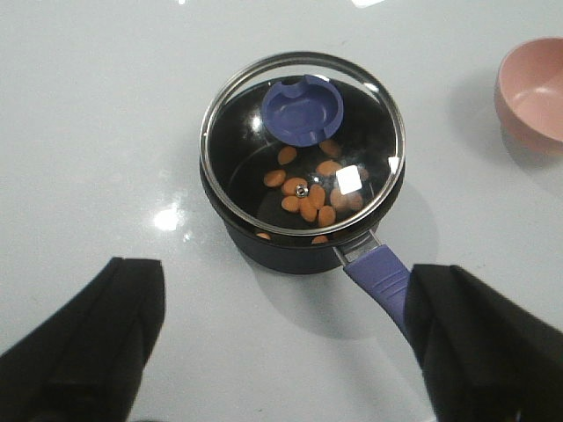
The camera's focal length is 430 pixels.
Along the camera's viewing axis, the spot at (212,352) is 0.37 meters out.
The camera is separated from the spot at (414,66) by 0.52 meters.
Measured from the camera, the spot at (208,110) is 0.38 meters away.
